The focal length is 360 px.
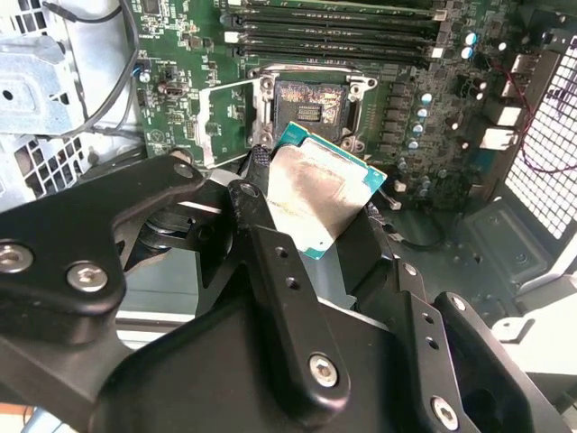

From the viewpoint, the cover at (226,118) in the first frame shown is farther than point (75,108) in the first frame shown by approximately 8.0 cm.
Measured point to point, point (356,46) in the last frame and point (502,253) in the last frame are 18.7 cm apart.
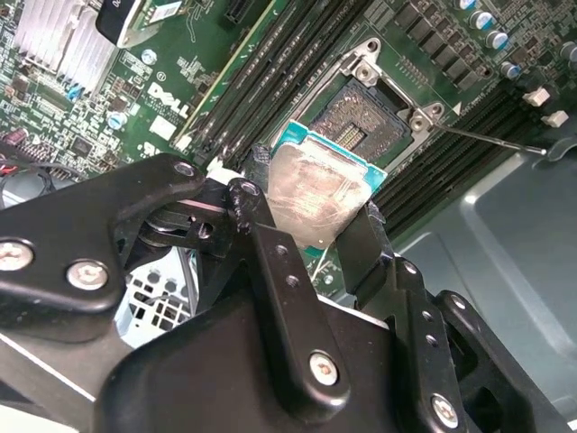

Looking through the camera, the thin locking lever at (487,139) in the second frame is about 21.9 cm away.
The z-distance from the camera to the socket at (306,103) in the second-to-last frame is 29.2 cm.
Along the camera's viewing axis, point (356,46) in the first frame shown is 26.7 cm out.
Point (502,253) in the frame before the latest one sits 25.8 cm from the camera.
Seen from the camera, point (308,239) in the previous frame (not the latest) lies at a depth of 14.6 cm.
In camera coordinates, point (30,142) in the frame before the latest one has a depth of 26.0 cm.
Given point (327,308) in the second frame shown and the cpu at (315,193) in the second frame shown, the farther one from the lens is the cpu at (315,193) in the second frame shown.
